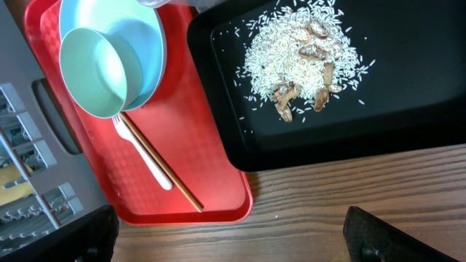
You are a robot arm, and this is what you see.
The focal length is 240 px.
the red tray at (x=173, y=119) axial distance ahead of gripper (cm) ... 25.2
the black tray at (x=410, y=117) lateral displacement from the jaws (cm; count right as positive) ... 18.3
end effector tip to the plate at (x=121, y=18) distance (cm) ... 32.7
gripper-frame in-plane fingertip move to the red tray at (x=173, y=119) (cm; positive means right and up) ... -8.6, -5.9
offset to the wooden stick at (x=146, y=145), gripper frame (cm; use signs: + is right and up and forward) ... -13.7, -10.7, 26.2
